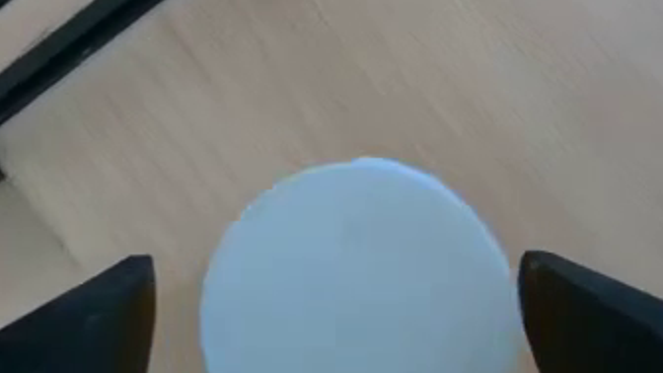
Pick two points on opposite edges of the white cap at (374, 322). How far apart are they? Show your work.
Physical span ≈ 4.5 cm
Edge pixels: (200, 322), (519, 322)
Apparent span = 519 − 200 = 319 px
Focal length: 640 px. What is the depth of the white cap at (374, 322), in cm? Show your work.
Distance = focal length × physical span ÷ apparent span = 640 × 4.5 ÷ 319 = 9.0 cm
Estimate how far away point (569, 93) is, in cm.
15.8
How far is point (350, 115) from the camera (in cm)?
16.0
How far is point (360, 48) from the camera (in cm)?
16.2
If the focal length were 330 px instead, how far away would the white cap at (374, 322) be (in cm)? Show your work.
Distance = focal length × physical span ÷ apparent span = 330 × 4.5 ÷ 319 = 4.7 cm
